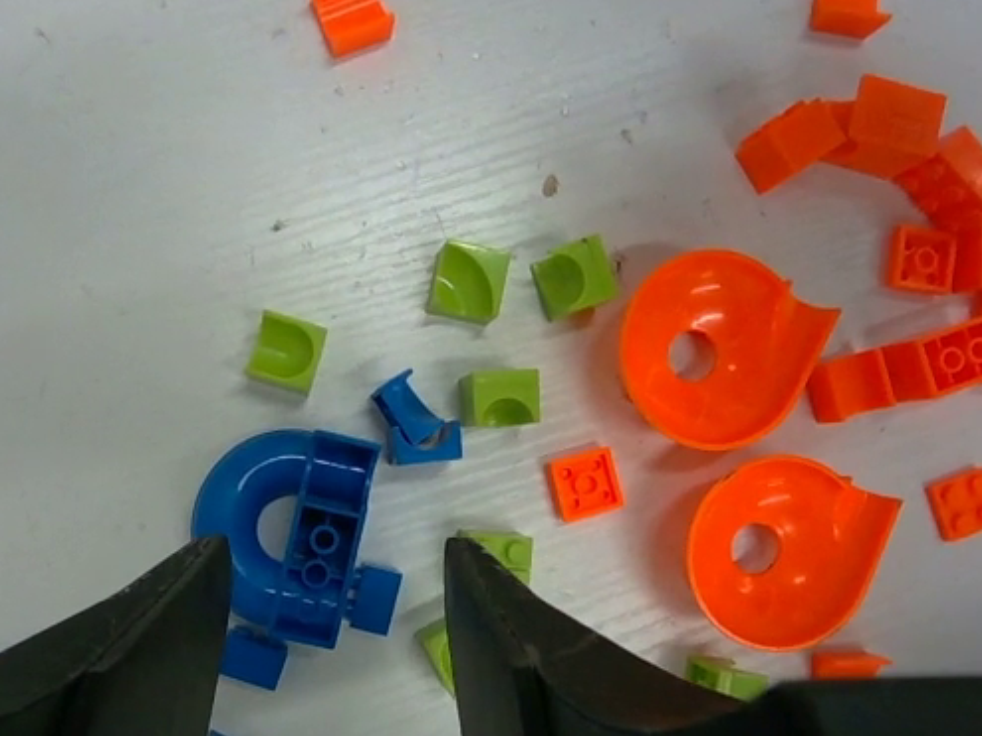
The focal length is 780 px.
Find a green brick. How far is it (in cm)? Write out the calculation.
Position in the image: (290, 344)
Edge pixels: (277, 386), (296, 319)
Span in the image = sqrt((296 - 277)**2 + (386 - 319)**2) = 70 px
True span ~ 1.7 cm
Depth = focal length * true span / span in the image = 780 * 1.7 / 70 = 18.9 cm
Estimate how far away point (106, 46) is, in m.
0.19
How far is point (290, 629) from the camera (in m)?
0.18
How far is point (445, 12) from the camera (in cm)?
19.6
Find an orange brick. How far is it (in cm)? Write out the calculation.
Position in the image: (582, 479)
Edge pixels: (552, 493), (615, 475)
Span in the image = sqrt((615 - 552)**2 + (493 - 475)**2) = 66 px
True span ~ 1.7 cm
Depth = focal length * true span / span in the image = 780 * 1.7 / 66 = 20.1 cm
